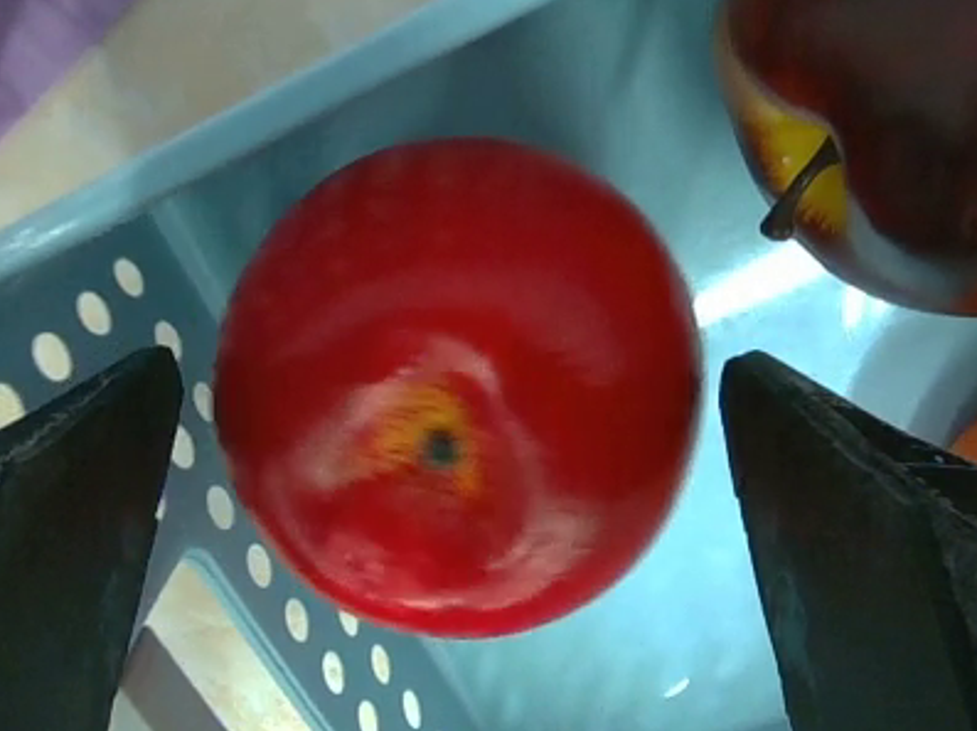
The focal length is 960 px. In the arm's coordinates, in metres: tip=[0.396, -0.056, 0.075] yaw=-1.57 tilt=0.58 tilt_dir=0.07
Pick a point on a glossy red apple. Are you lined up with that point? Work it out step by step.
Glossy red apple: at (458, 365)
Spot straight below the gripper: (451, 378)
Error right in the picture: about 0.003 m
Error up in the picture: about 0.014 m
Picture right, in the arm's axes = (cos(yaw), sin(yaw)) = (cos(-1.57), sin(-1.57)) = (0.001, -1.000)
Picture up, in the arm's axes = (-sin(yaw), cos(yaw)) = (1.000, 0.001)
Move = error right * picture right + error up * picture up = 0.003 * (0.001, -1.000) + 0.014 * (1.000, 0.001) = (0.014, -0.003) m
New position = tip + move = (0.396, -0.056) + (0.014, -0.003) = (0.410, -0.059) m
Distance to move = sqrt(0.014^2 + (-0.003)^2) = 0.014 m
Lined up (within 0.02 m)? 0.014 < 0.02, so yes
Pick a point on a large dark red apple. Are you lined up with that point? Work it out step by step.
Large dark red apple: at (970, 20)
Spot straight below the gripper: (451, 378)
Error right in the picture: about 0.064 m
Error up in the picture: about 0.055 m
Picture right, in the arm's axes = (cos(yaw), sin(yaw)) = (cos(-1.57), sin(-1.57)) = (0.001, -1.000)
Picture up, in the arm's axes = (-sin(yaw), cos(yaw)) = (1.000, 0.001)
Move = error right * picture right + error up * picture up = 0.064 * (0.001, -1.000) + 0.055 * (1.000, 0.001) = (0.055, -0.064) m
New position = tip + move = (0.396, -0.056) + (0.055, -0.064) = (0.451, -0.120) m
Distance to move = sqrt(0.055^2 + (-0.064)^2) = 0.084 m
Lined up (within 0.02 m)? 0.084 >= 0.02, so no
